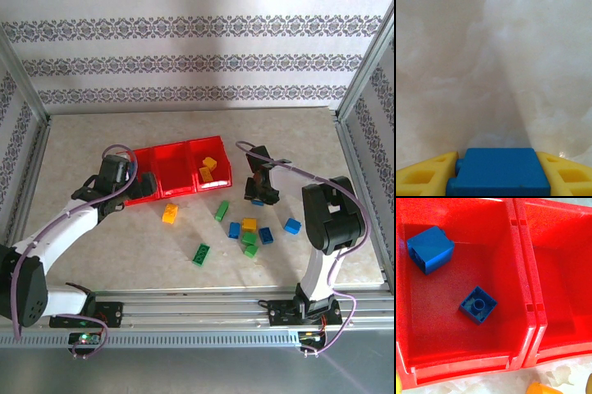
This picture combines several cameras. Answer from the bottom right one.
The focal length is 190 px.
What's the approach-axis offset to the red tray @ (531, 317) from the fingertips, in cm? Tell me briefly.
Looking down the gripper's axis, the fingertips are behind the red tray @ (531, 317) by 7.8 centimeters.
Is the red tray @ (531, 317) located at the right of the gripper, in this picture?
Yes.
